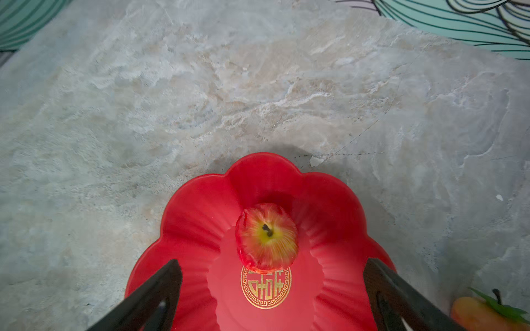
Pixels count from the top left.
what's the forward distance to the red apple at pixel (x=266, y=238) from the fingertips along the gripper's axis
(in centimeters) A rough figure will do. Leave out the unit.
6
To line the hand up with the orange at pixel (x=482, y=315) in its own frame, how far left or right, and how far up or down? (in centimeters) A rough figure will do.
right by 20; down by 11
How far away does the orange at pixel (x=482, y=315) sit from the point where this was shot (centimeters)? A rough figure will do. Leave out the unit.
18
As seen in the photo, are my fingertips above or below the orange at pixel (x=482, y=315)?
above
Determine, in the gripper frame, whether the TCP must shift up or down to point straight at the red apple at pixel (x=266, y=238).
down
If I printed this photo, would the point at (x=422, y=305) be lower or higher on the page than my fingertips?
lower
